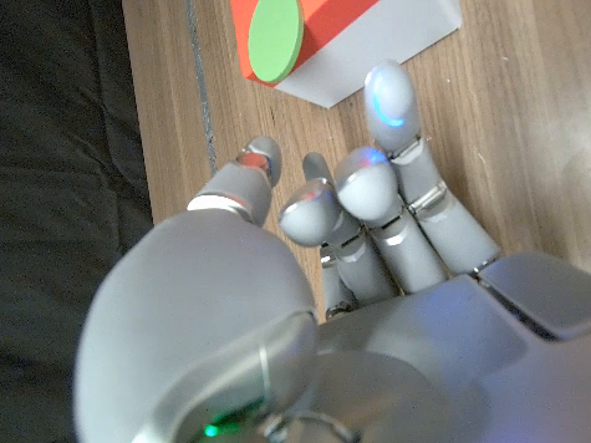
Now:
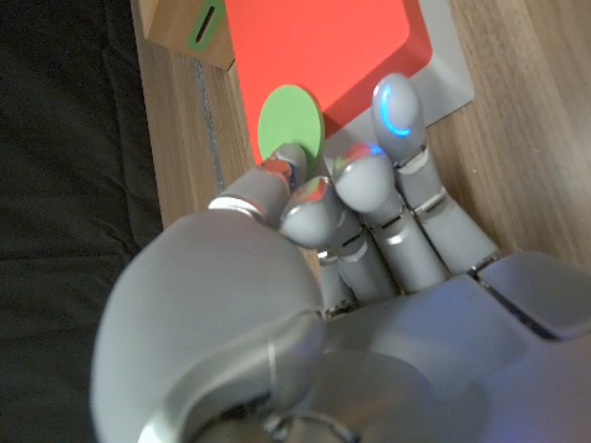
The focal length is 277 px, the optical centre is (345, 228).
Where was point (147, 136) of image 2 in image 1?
[126, 52]
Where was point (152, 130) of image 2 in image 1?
[131, 45]
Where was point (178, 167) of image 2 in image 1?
[160, 87]
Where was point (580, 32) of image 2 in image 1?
out of view
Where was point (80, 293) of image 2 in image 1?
[56, 206]
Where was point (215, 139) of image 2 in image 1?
[200, 56]
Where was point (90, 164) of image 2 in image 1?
[63, 74]
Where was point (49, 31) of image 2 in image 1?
out of view
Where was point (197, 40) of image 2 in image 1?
out of view
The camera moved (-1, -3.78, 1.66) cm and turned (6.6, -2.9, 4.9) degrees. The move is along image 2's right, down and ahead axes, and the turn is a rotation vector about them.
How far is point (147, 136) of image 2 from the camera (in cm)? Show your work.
In image 1: (126, 52)
Lens distortion: small, but non-square pixels can throw off triangulation
Estimated depth ≈ 58.6 cm
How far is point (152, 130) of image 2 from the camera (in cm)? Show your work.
In image 1: (131, 45)
Lens distortion: small, but non-square pixels can throw off triangulation
Estimated depth ≈ 56.9 cm
